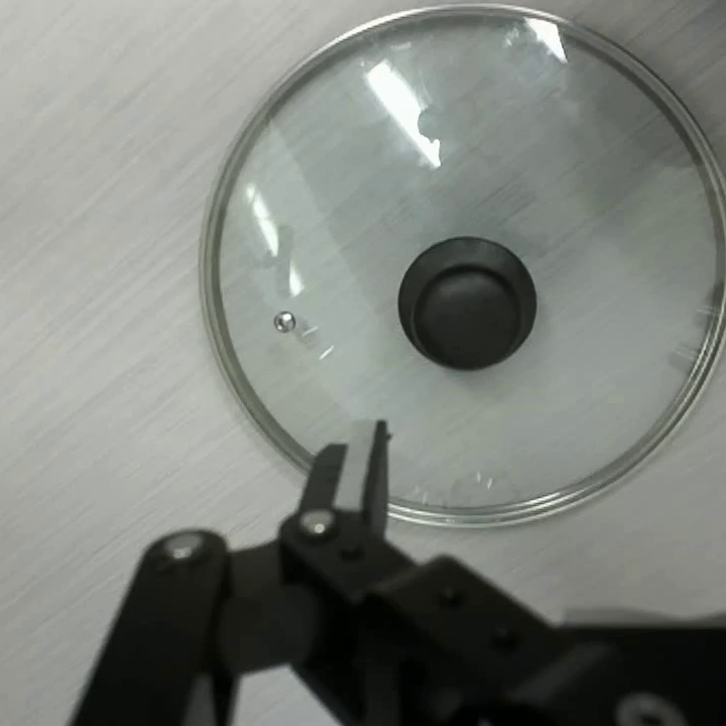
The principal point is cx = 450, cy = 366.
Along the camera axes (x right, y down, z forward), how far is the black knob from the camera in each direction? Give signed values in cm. [0.8, -2.8, 29.3]
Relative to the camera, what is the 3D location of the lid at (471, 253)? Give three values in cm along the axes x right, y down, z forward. [1.0, -4.6, 30.2]
